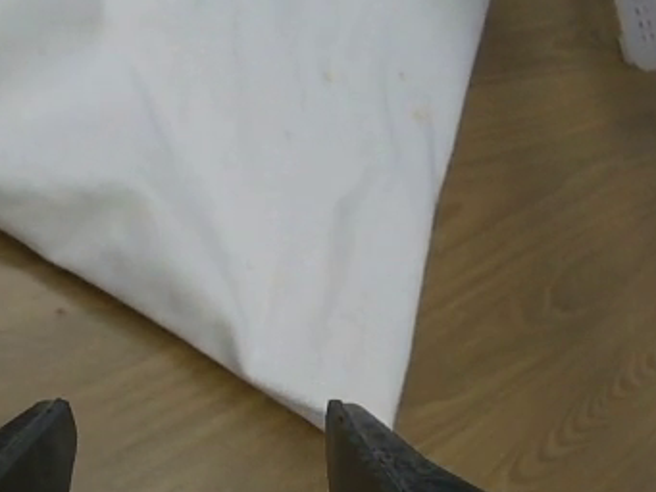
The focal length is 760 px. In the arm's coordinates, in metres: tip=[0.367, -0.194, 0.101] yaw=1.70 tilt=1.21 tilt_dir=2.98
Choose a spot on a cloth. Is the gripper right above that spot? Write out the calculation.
Cloth: pixel (187, 73)
Where the gripper would land: (26, 443)
Error right in the image ≈ 0.044 m
Error up in the image ≈ 0.126 m
Image right, in the arm's axes = (cos(yaw), sin(yaw)) = (cos(1.70), sin(1.70)) = (-0.129, 0.992)
Image up, in the arm's axes = (-sin(yaw), cos(yaw)) = (-0.992, -0.129)
Move = error right × image right + error up × image up = 0.044 × (-0.129, 0.992) + 0.126 × (-0.992, -0.129) = (-0.131, 0.027) m
New position = tip + move = (0.367, -0.194) + (-0.131, 0.027) = (0.236, -0.167) m
Length of the move = √((-0.131)² + 0.027²) = 0.134 m
Lined up (within 0.02 m)? 0.134 ≥ 0.02, so no
